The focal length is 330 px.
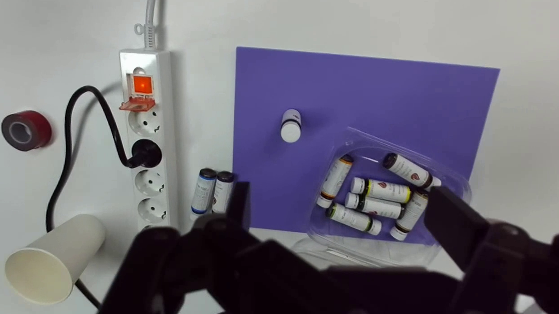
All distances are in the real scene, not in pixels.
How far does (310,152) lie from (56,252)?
1.150 feet

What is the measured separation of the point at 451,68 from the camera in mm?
407

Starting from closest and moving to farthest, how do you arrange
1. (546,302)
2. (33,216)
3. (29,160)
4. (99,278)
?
(546,302)
(29,160)
(33,216)
(99,278)

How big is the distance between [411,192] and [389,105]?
123mm

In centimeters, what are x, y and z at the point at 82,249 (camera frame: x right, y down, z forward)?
(-27.1, 12.7, 45.3)

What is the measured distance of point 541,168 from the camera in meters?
0.45

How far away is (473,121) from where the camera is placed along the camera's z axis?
0.43m

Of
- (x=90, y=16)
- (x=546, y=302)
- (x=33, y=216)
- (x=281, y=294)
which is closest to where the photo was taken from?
(x=281, y=294)

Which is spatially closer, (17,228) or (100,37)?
(100,37)

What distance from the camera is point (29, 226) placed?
0.52m

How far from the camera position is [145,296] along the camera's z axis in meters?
0.08

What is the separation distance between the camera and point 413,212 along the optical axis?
44.8 cm

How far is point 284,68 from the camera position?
0.42 meters

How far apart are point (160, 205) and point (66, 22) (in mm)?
260

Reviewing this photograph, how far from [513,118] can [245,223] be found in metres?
0.43

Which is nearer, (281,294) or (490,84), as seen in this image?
(281,294)

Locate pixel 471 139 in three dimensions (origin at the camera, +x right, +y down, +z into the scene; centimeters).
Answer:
(25.3, -2.3, 43.5)

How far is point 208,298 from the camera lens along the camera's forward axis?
1.802ft

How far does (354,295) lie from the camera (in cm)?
7.7

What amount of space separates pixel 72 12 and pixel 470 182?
561mm

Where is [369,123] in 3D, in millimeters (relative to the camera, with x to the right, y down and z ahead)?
(118, -44, 435)

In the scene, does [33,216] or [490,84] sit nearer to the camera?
[490,84]

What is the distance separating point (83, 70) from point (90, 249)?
249 mm
